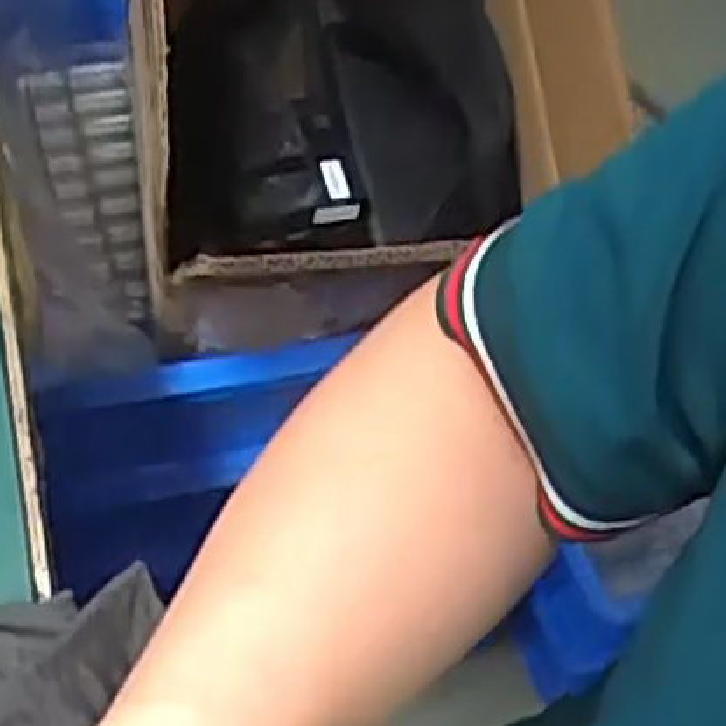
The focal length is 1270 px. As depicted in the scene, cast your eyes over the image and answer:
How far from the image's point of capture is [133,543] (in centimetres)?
69.0

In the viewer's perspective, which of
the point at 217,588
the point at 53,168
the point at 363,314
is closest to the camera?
the point at 217,588

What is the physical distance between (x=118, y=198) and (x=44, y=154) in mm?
44

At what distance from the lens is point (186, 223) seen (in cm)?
64.2

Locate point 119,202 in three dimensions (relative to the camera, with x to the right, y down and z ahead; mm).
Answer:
(-129, -85, 684)

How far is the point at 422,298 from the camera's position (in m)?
0.338

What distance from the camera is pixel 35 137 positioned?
0.680 metres

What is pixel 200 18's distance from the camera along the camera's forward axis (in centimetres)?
66.7

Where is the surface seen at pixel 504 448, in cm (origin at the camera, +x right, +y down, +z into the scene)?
(3.5, 2.1, 31.4)

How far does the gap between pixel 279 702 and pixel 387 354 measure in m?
0.105

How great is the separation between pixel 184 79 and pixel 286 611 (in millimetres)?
474

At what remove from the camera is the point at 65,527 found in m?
0.660

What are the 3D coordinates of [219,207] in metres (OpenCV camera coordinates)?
(-0.073, -0.078, 0.650)

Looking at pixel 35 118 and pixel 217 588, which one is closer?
pixel 217 588

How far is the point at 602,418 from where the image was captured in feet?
0.937

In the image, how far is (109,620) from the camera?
31.2 centimetres

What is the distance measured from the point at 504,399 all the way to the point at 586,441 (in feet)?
0.090

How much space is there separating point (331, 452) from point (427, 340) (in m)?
0.039

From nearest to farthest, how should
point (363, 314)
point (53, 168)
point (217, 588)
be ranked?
1. point (217, 588)
2. point (363, 314)
3. point (53, 168)

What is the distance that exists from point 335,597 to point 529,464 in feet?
0.212

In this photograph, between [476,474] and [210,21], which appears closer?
[476,474]

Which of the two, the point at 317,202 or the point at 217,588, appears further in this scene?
the point at 317,202

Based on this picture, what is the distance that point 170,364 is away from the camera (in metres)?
0.606
